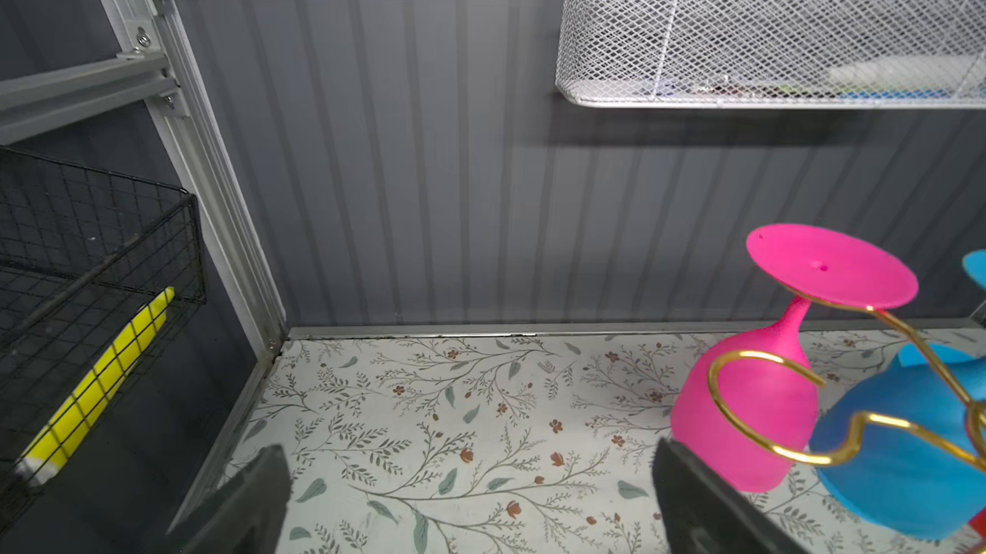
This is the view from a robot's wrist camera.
Can you see if the rack at (739, 23) is left of the fingertips?

No.

Based on the wrist camera, what up or down move of the end effector aligns it with the rack at (739, 23)? In inches, please.

Up by 4.3 inches.

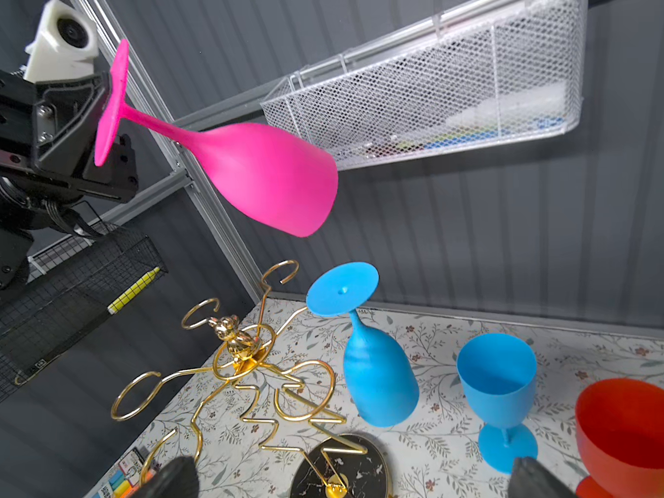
Can you see if the red goblet at (641, 436) is left of the fingertips?

No.

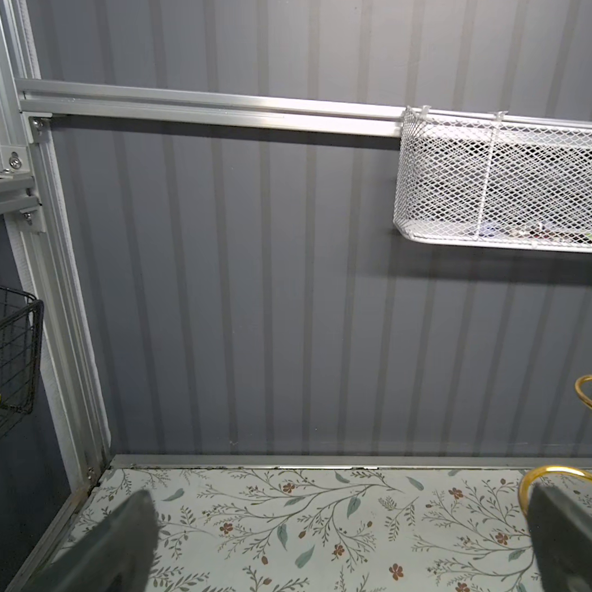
Can you see if the rack at (503, 182) is left of the fingertips?

No.

